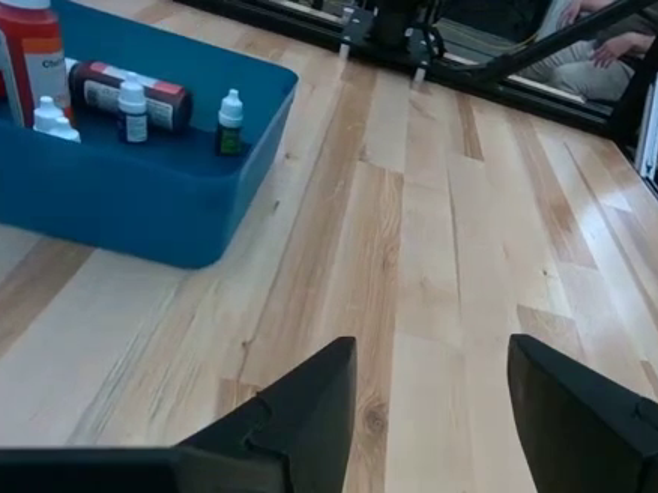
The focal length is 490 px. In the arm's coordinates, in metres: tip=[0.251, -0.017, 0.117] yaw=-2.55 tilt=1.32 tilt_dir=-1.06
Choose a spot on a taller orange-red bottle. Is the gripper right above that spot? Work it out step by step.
Taller orange-red bottle: pixel (26, 32)
Where the gripper would land: below the picture
Offset right in the picture ~ -0.225 m
Offset up in the picture ~ 0.235 m
Picture right, in the arm's axes = (cos(yaw), sin(yaw)) = (cos(-2.55), sin(-2.55)) = (-0.830, -0.558)
Picture up, in the arm's axes = (-sin(yaw), cos(yaw)) = (0.558, -0.830)
Move = offset right * picture right + offset up * picture up = -0.225 * (-0.830, -0.558) + 0.235 * (0.558, -0.830) = (0.318, -0.069) m
Goal = tip + move = (0.251, -0.017) + (0.318, -0.069) = (0.569, -0.086) m
Distance to move = sqrt(0.318**2 + (-0.069)**2) = 0.325 m
Lined up (within 0.02 m)? 0.325 >= 0.02, so no
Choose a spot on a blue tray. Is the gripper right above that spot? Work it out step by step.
Blue tray: pixel (150, 202)
Where the gripper would land: below the picture
Offset right in the picture ~ -0.118 m
Offset up in the picture ~ 0.145 m
Picture right, in the arm's axes = (cos(yaw), sin(yaw)) = (cos(-2.55), sin(-2.55)) = (-0.830, -0.558)
Picture up, in the arm's axes = (-sin(yaw), cos(yaw)) = (0.558, -0.830)
Move = offset right * picture right + offset up * picture up = -0.118 * (-0.830, -0.558) + 0.145 * (0.558, -0.830) = (0.179, -0.055) m
Goal = tip + move = (0.251, -0.017) + (0.179, -0.055) = (0.430, -0.072) m
Distance to move = sqrt(0.179**2 + (-0.055)**2) = 0.187 m
Lined up (within 0.02 m)? 0.187 >= 0.02, so no
